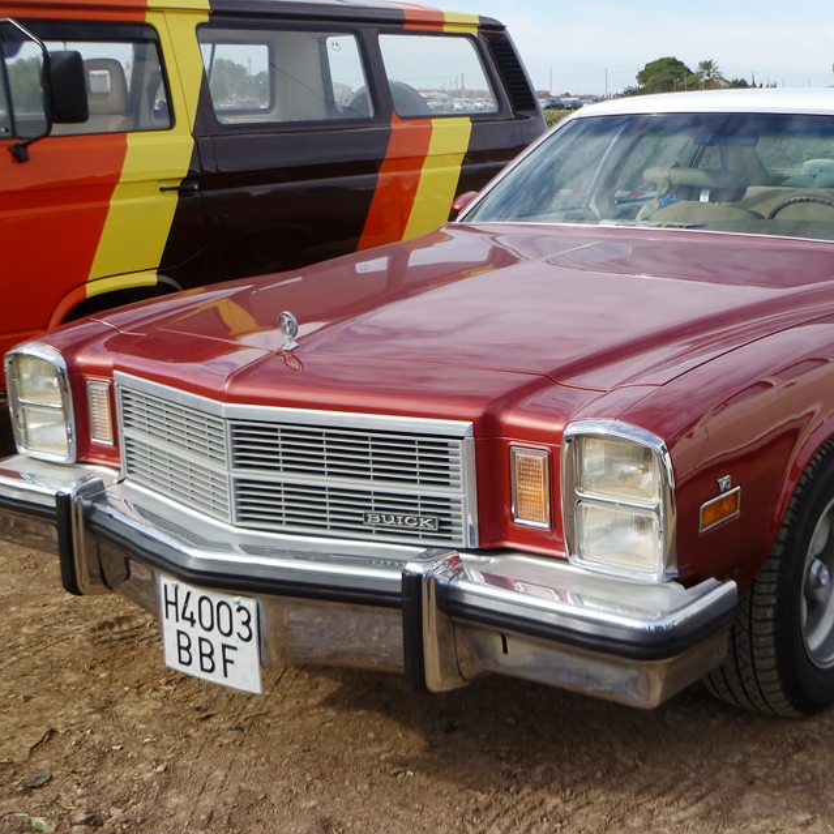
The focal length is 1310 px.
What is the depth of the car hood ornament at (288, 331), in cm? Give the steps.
Edge pixels: (284, 311), (291, 350)
Physical size ~ 8.0 cm
Apparent size = sqrt((291 - 284)**2 + (350 - 311)**2) = 40 px
Distance from the camera = focal length * physical size / apparent size = 1310 * 8.0 / 40 = 262.0 cm
